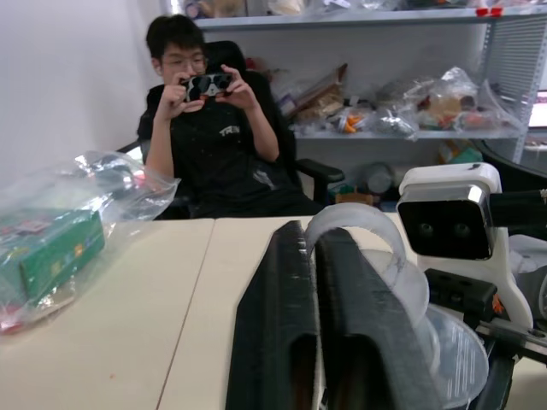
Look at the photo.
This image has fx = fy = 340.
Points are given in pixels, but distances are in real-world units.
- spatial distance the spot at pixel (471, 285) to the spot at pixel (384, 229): 0.108 m
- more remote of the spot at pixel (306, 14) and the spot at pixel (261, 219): The spot at pixel (306, 14)
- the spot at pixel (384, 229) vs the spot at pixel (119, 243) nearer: The spot at pixel (384, 229)
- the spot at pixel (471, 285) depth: 0.168 m
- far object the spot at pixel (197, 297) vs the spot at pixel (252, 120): The spot at pixel (252, 120)
